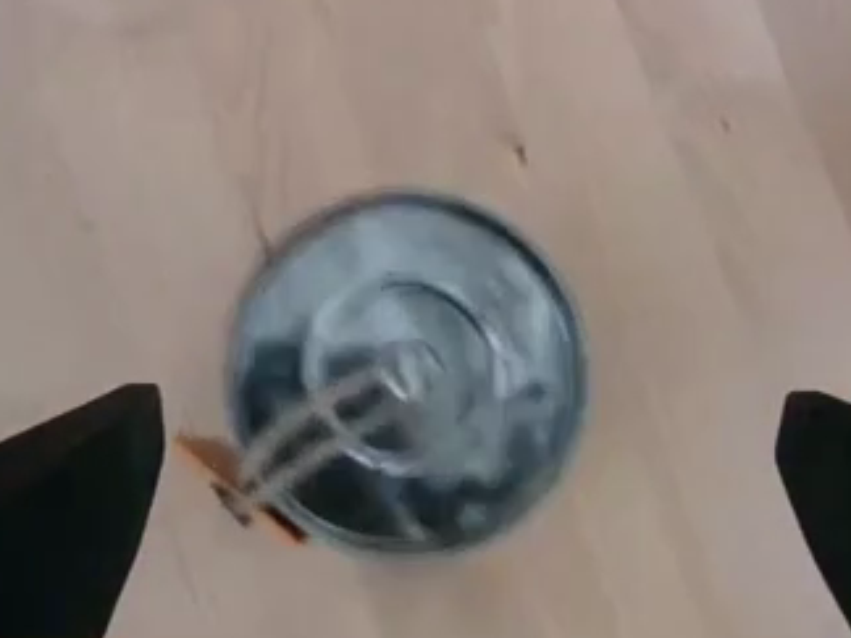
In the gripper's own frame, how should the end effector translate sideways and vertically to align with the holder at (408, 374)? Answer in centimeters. 0.6 left, 2.3 down
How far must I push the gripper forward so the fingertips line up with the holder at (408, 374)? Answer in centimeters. 6.0
